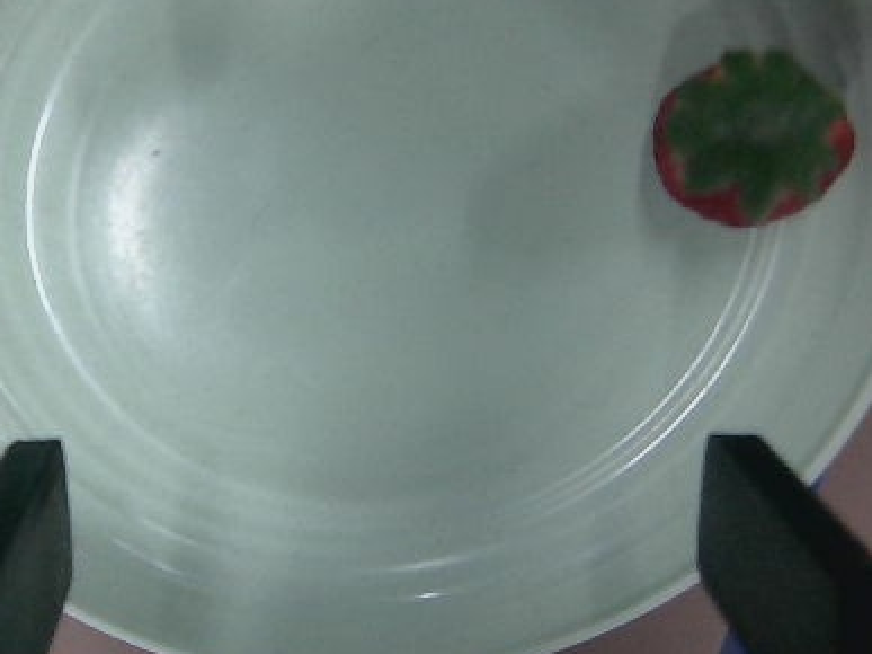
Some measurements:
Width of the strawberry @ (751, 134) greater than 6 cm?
no

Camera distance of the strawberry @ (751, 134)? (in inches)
7.1 in

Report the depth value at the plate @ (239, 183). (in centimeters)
20.0 cm

